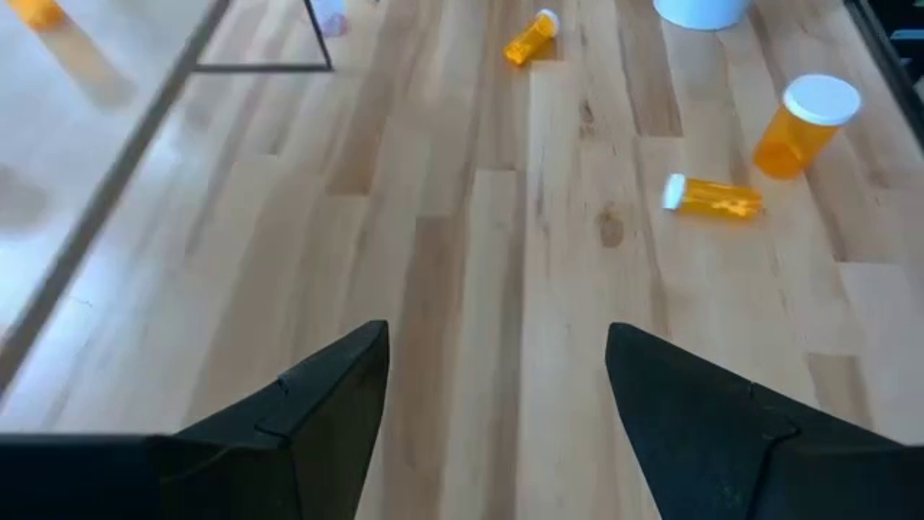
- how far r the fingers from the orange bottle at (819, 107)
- around 13.7 inches
